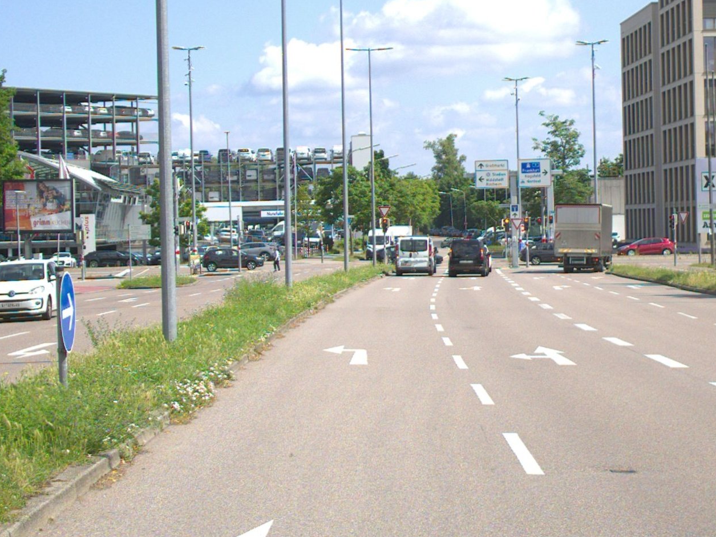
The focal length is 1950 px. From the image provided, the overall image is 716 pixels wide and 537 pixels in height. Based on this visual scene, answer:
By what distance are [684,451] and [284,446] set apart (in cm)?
315

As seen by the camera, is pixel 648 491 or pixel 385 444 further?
pixel 385 444

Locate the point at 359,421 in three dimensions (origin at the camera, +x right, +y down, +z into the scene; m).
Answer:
(0.02, 1.38, 17.81)

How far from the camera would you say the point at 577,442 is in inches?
626

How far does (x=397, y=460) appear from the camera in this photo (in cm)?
1450

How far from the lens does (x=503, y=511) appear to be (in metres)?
11.7

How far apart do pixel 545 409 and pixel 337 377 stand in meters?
5.34

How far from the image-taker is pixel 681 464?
1436 cm

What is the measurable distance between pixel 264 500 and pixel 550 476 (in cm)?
232

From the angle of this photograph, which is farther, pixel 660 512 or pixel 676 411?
pixel 676 411

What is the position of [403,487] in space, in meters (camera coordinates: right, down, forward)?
(0.30, 1.43, 12.84)

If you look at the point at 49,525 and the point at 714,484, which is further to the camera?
the point at 714,484

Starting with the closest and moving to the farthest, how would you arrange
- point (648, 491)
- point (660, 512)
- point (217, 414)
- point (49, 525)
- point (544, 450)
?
point (49, 525) < point (660, 512) < point (648, 491) < point (544, 450) < point (217, 414)

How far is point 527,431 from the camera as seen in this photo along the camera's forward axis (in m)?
16.8

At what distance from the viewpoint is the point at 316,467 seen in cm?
1401

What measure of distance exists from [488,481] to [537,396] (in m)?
7.66

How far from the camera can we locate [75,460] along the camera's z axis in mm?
12471

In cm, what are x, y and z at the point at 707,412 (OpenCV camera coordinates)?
(339, 139, 1885)

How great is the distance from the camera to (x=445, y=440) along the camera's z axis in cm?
1599

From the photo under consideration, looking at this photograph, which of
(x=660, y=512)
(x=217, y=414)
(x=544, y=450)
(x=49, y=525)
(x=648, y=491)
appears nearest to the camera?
(x=49, y=525)

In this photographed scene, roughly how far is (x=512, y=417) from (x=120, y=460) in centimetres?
583

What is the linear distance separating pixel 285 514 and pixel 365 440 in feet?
14.7

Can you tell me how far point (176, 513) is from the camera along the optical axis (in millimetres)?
11549
